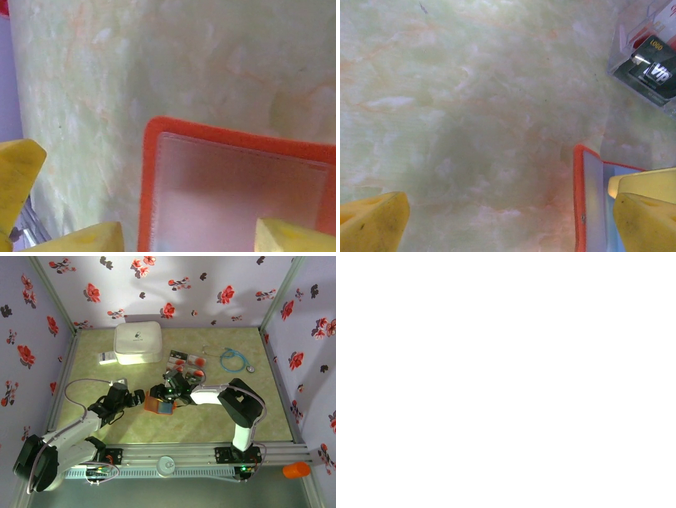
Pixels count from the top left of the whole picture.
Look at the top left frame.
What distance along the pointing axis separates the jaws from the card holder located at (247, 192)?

1.7 centimeters.

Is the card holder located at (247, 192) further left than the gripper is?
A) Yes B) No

B

